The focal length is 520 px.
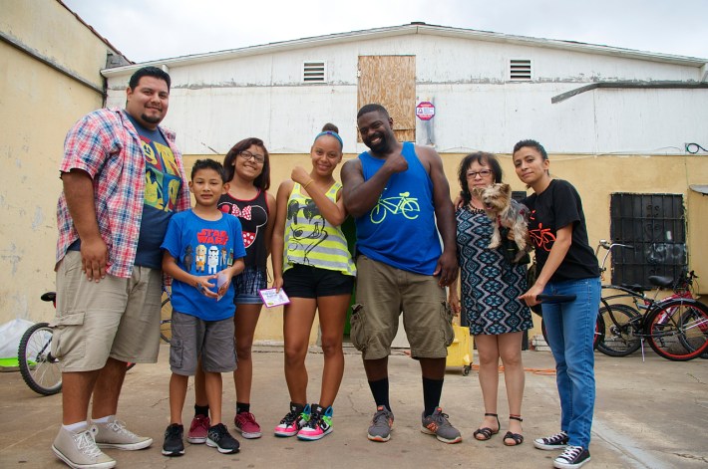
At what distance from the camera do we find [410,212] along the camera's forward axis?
3062 millimetres

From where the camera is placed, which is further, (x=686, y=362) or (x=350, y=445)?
(x=686, y=362)

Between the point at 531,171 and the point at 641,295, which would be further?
the point at 641,295

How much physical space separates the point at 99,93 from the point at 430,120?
5.23 metres

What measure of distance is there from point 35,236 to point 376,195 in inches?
227

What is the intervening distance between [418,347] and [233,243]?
121 cm

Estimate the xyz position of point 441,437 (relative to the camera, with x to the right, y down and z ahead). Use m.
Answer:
(0.49, 1.14, 2.93)

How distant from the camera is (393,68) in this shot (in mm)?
8406

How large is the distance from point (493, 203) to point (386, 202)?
24.0 inches

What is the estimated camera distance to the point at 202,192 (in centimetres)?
293

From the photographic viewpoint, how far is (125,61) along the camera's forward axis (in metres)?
8.76

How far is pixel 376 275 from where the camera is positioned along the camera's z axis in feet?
10.0

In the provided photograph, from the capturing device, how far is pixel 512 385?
302cm

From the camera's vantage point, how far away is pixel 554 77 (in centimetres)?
834

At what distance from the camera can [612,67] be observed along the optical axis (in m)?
8.41

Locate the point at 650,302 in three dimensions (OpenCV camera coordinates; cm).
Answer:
(405, 93, 716)

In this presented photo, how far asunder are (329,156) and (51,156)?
5.58 metres

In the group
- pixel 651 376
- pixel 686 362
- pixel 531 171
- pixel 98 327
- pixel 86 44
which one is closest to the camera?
pixel 98 327

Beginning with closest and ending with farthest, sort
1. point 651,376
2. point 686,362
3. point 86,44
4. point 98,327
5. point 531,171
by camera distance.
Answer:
point 98,327 < point 531,171 < point 651,376 < point 686,362 < point 86,44

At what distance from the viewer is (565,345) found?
2.85 metres

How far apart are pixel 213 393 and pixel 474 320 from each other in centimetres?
154

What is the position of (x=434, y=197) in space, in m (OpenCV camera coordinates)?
(0.49, -0.22, 3.20)

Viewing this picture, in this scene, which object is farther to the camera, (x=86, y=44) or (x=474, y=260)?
(x=86, y=44)
